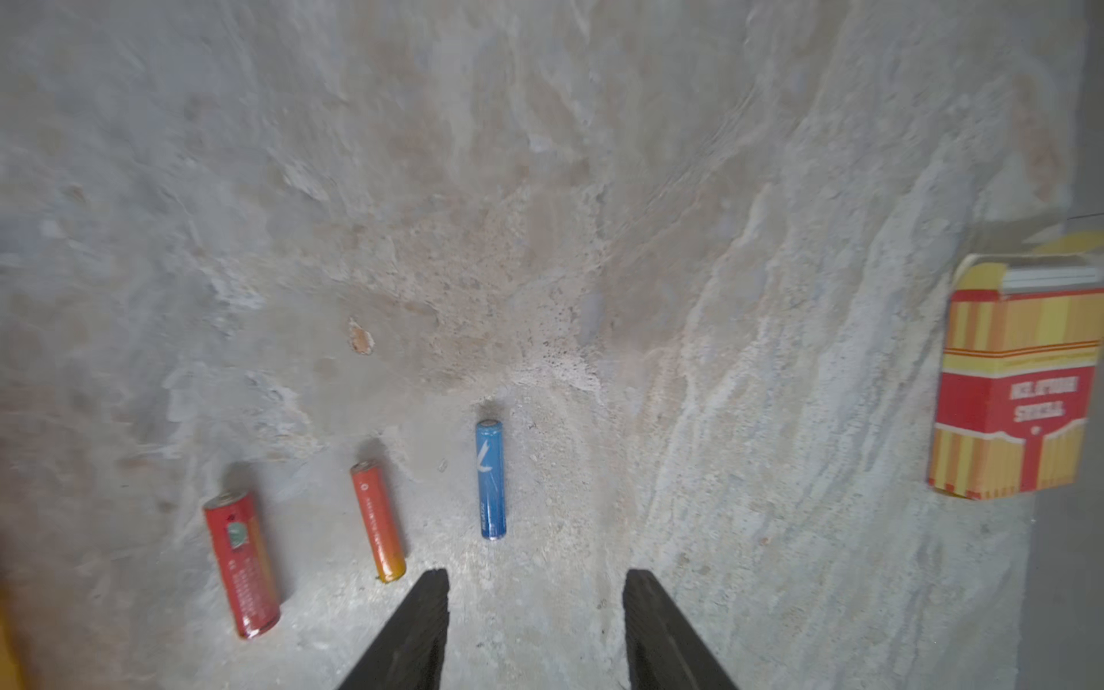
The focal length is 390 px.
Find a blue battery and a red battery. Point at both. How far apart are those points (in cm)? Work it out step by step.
Blue battery: at (489, 429), depth ≈ 15.2 cm
Red battery: at (232, 511), depth ≈ 13.3 cm
Difference in the image plane ≈ 8.9 cm
Depth difference = 15.2 - 13.3 = 1.9 cm
Total distance = √(difference in the image plane² + depth difference²) = √(8.9² + 1.9²) = 9.1 cm
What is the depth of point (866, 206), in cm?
17.4
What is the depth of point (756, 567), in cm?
19.2
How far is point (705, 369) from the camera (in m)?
0.171
